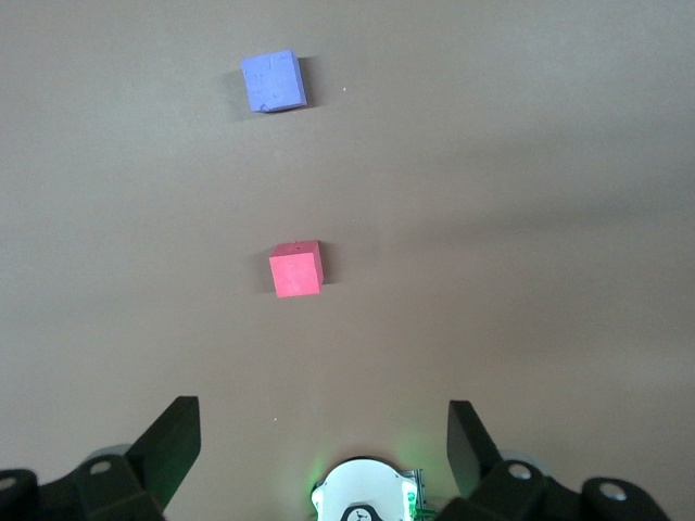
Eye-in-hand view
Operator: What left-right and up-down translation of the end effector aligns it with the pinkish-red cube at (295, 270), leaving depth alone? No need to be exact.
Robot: 0.06 m to the left; 0.02 m up
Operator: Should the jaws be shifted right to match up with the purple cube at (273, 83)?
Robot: No
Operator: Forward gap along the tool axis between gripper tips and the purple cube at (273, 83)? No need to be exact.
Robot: Approx. 0.35 m
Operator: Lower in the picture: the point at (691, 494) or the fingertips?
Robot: The point at (691, 494)
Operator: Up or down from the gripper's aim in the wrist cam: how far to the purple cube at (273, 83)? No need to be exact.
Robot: 0.25 m up
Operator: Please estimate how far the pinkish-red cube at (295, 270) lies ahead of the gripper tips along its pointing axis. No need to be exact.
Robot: Approx. 0.40 m
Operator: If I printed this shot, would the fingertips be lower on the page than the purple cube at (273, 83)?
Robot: Yes
